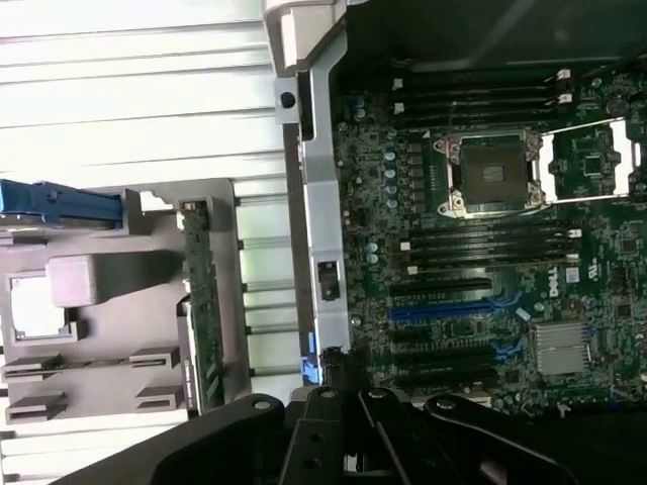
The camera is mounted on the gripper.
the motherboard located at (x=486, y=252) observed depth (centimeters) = 35.0
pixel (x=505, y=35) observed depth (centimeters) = 29.3
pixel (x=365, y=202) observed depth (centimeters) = 34.7
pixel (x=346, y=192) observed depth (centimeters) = 34.5
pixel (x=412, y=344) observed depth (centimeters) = 35.1
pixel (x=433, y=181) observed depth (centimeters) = 34.7
